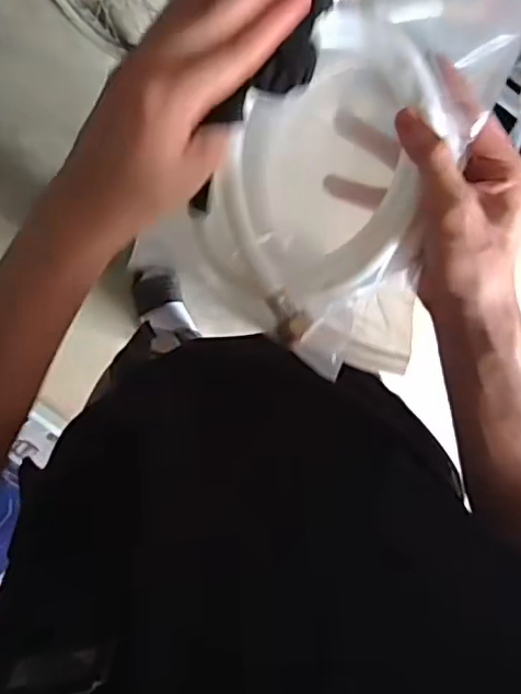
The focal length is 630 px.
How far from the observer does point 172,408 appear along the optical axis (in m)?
0.605

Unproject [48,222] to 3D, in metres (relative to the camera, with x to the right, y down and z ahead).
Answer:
(-0.115, -0.071, 0.341)

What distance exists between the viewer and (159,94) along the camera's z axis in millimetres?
293

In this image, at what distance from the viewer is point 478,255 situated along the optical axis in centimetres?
35.9

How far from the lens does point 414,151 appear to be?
36.1cm

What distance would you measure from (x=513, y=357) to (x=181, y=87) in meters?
0.249

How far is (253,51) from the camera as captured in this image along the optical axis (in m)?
0.304

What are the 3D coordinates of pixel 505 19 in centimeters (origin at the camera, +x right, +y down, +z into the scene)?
(14.4, -19.4, 34.3)

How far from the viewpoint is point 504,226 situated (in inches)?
14.37

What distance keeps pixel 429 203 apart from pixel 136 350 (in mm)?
433

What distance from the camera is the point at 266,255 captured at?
38.7cm

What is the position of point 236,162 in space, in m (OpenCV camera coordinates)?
(-0.014, -0.115, 0.373)

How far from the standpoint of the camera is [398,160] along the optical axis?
15.24 inches

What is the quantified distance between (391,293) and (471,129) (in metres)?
0.111

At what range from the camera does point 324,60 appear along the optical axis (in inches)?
14.09

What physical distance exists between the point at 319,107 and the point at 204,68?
4.77 inches
